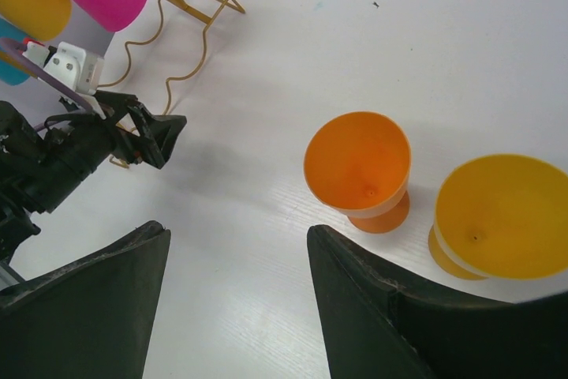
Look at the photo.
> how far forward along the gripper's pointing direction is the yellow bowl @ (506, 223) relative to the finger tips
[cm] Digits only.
7.7
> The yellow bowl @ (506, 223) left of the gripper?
no
